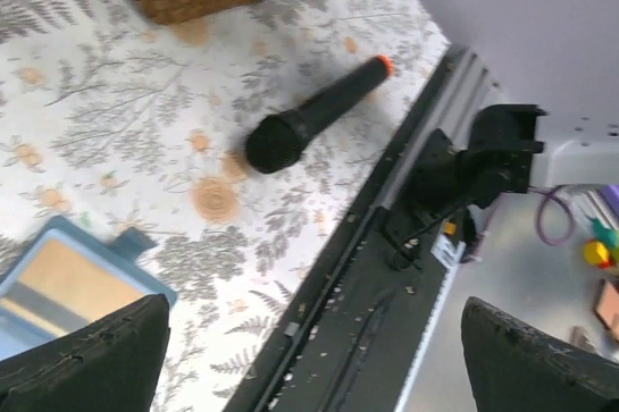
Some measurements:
Operator: Suppose the tan-gold credit card at pixel column 66, row 291 is moved to where the black microphone at pixel column 277, row 142 now sits. Which way does it go in the image, left or right?
Robot: right
Operator: If you crop this photo a little at a time from the bottom edge, which of the tan-gold credit card at pixel column 66, row 291 or the black microphone at pixel column 277, row 142 gets cut off first?
Robot: the tan-gold credit card
